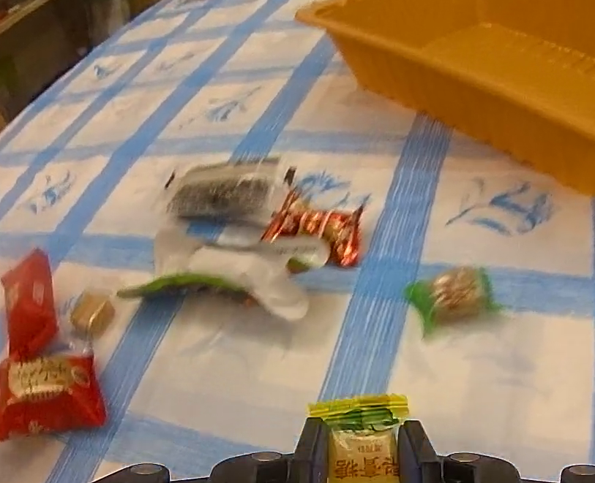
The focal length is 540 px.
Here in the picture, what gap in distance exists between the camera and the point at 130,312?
0.302m

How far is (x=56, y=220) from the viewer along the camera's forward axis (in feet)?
1.303

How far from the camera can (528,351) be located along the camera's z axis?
221mm

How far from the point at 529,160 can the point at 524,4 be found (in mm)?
214

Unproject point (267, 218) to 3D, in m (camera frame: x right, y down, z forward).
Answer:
(-0.017, -0.013, 0.312)

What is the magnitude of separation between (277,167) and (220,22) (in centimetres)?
38.1

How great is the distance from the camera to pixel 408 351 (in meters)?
0.238

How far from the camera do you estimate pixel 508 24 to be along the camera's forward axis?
44.6cm

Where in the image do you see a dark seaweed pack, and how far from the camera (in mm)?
(218, 192), 325 mm

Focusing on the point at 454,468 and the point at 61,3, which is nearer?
the point at 454,468

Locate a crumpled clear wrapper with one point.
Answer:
[233, 272]

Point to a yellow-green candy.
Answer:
[361, 470]

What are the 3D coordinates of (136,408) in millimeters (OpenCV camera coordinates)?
(-81, 80, 253)

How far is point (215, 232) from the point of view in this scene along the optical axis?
13.07 inches

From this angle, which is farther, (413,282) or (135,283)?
(135,283)

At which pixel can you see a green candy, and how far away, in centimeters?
[452,294], 23.7 centimeters

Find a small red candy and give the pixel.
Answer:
(317, 229)

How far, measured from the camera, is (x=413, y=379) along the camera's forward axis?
0.227 metres

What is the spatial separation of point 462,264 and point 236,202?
0.134m

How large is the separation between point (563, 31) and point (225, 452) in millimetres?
412

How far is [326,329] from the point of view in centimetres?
25.9

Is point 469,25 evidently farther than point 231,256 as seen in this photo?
Yes
